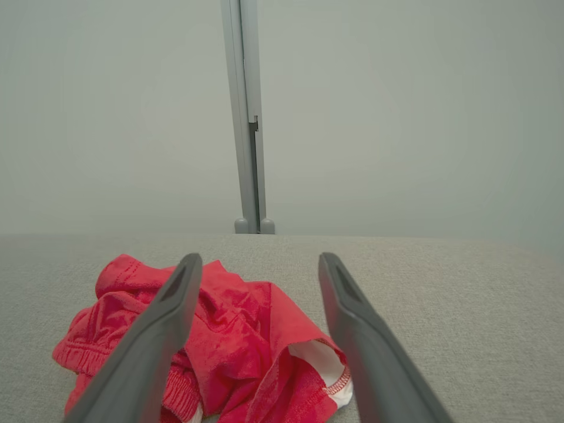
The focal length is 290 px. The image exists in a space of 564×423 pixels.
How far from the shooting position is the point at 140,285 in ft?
0.630

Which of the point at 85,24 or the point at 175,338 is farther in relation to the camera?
the point at 85,24

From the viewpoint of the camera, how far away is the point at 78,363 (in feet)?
0.539

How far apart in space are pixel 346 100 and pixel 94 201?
0.734 m

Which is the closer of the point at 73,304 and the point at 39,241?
the point at 73,304

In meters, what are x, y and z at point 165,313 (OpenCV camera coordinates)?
(-0.031, 0.027, 0.073)

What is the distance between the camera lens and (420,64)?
0.620 metres

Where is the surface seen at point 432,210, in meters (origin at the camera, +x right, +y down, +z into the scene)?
(0.364, -0.002, 0.745)

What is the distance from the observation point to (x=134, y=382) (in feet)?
0.180

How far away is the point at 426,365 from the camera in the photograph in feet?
0.792

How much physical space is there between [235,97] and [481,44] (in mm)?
495

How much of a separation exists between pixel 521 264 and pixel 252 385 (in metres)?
0.388

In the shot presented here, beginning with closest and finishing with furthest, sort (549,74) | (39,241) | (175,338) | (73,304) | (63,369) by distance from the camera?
(175,338)
(63,369)
(73,304)
(39,241)
(549,74)

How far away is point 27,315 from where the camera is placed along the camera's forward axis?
0.283 m

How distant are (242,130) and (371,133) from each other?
29.4 cm

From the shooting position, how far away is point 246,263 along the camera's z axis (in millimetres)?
377

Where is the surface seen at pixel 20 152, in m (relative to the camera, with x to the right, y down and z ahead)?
(-0.738, -0.170, 0.755)

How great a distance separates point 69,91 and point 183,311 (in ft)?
2.773

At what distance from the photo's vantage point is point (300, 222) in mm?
791

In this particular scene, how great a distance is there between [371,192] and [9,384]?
71.8 centimetres

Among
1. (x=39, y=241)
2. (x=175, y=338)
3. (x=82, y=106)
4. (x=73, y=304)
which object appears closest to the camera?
(x=175, y=338)

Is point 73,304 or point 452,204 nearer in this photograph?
point 73,304

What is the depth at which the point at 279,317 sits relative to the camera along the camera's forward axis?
0.209m
